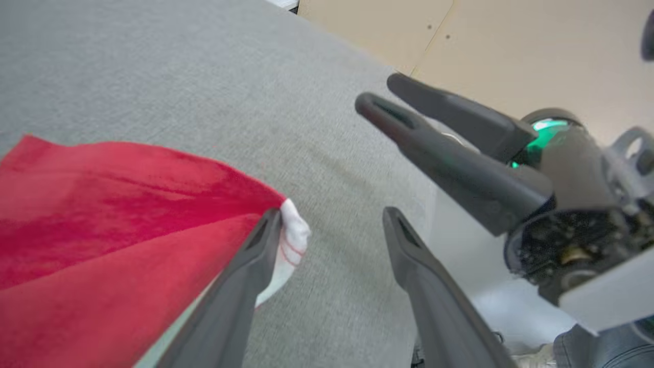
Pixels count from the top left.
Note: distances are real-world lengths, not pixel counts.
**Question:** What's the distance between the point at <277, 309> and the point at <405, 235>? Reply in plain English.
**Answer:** Straight line: 10.2 cm.

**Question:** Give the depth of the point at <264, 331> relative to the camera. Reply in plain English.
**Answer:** Close to 14.5 cm.

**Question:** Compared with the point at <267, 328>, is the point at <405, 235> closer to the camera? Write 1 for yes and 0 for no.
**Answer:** 1

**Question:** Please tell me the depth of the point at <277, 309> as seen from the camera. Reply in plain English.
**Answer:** I'd say 14.9 cm.

